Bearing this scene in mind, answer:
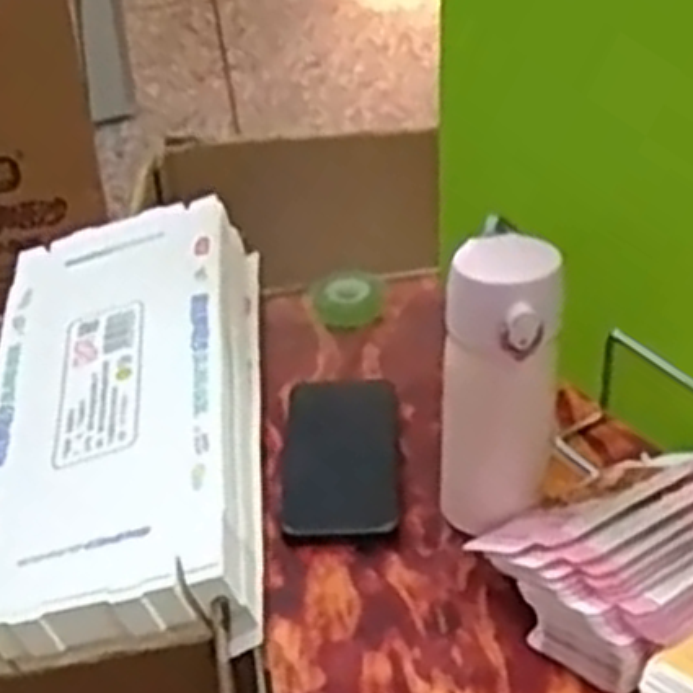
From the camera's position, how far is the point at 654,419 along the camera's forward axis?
910mm

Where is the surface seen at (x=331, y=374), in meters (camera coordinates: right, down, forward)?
(-0.012, 0.022, 0.975)

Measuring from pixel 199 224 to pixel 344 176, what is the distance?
1.353 feet

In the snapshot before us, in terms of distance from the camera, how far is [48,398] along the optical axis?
917mm

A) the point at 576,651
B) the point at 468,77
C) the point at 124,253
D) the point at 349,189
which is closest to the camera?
the point at 576,651

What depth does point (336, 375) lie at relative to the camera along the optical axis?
975 mm

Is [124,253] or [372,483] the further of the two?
[124,253]

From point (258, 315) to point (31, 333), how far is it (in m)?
0.18

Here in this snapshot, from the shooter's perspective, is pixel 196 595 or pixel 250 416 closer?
pixel 196 595

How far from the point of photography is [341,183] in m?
1.43

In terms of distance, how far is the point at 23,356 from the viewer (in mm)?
974

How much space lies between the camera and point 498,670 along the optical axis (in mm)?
725

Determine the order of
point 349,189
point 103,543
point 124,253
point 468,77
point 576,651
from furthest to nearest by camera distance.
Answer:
point 349,189, point 124,253, point 468,77, point 103,543, point 576,651

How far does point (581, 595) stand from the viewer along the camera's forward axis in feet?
2.29

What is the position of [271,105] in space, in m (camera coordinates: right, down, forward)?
(-0.155, -0.484, 2.619)

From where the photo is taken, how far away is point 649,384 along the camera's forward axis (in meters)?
0.90

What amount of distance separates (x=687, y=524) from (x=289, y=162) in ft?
2.64

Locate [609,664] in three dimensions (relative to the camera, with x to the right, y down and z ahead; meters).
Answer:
(0.145, 0.175, 0.693)

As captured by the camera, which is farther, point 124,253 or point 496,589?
point 124,253

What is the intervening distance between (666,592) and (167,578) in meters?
0.28

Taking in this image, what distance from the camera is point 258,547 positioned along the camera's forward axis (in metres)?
0.80

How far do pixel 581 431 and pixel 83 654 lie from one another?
0.38m

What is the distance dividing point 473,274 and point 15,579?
0.34m
